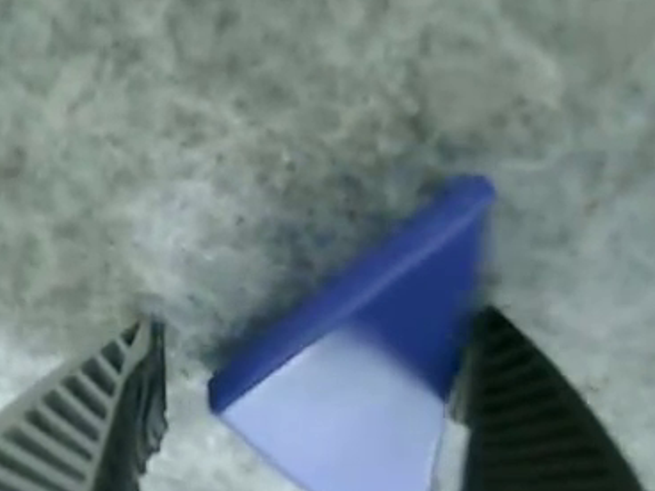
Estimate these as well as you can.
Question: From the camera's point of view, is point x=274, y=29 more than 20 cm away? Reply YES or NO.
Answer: NO.

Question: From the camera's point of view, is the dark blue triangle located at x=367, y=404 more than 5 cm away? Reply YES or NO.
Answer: YES.

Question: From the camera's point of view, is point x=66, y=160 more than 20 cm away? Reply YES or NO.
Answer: NO.

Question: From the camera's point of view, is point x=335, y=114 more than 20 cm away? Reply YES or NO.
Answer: NO.

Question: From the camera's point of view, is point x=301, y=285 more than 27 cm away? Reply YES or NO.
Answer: NO.

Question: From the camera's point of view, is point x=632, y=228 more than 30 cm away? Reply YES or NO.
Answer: NO.

